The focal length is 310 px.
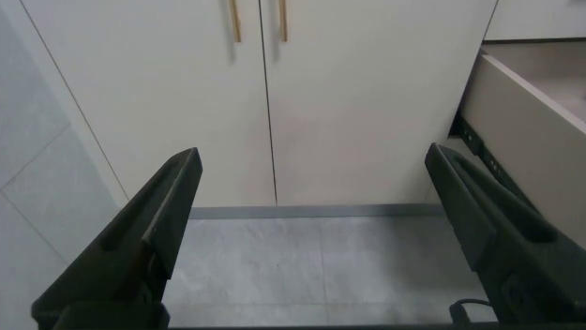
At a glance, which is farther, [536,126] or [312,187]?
[312,187]

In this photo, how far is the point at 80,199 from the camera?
680 millimetres

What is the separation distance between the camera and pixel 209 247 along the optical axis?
0.904 meters

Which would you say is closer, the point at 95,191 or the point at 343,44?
the point at 343,44

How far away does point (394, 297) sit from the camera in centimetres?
78.2

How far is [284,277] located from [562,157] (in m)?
0.659

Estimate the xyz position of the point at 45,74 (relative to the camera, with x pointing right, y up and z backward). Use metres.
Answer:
(-0.480, 0.176, -0.581)

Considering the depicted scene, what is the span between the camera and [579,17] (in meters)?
0.556

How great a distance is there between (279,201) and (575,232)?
0.620 m

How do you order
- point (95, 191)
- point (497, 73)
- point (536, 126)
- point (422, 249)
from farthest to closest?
point (422, 249) > point (95, 191) > point (497, 73) > point (536, 126)

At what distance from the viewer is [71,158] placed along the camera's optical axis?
657 millimetres

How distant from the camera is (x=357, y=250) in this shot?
887mm

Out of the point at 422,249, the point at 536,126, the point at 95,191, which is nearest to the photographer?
the point at 536,126

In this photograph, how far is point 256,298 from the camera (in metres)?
0.787

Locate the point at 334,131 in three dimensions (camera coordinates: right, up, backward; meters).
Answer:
(0.096, 0.077, -0.702)

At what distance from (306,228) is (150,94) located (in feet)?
1.901

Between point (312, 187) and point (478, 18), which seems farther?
point (312, 187)

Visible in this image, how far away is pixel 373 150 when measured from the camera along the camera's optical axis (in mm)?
741

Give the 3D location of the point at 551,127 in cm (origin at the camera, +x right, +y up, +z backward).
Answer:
(38.9, 5.7, -44.7)

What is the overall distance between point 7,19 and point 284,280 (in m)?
0.796

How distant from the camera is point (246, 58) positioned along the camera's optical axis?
584 mm

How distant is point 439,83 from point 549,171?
10.36 inches

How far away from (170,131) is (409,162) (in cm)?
58.3
